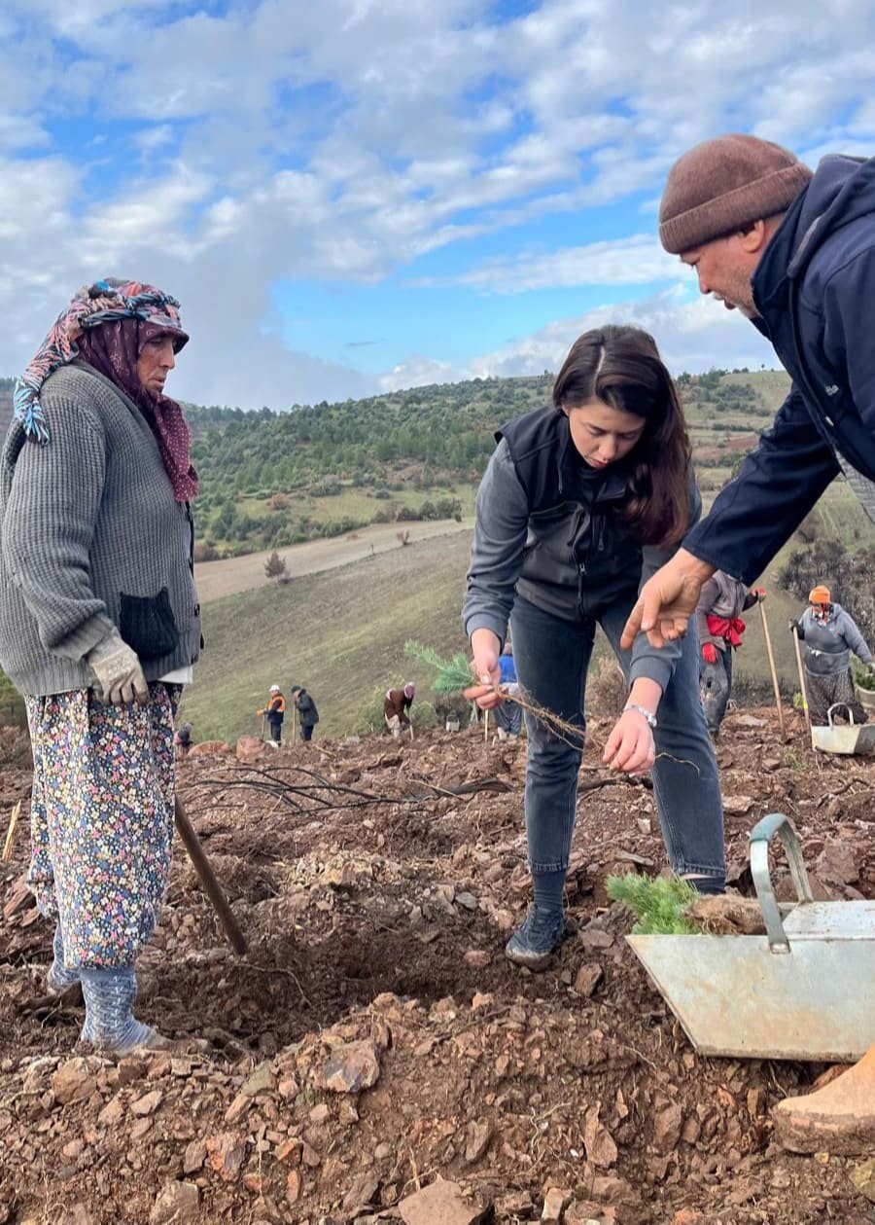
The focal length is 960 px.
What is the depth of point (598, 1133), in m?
1.841
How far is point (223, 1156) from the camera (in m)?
1.857
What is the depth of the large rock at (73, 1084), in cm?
208.6
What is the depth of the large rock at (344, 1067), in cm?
198.2
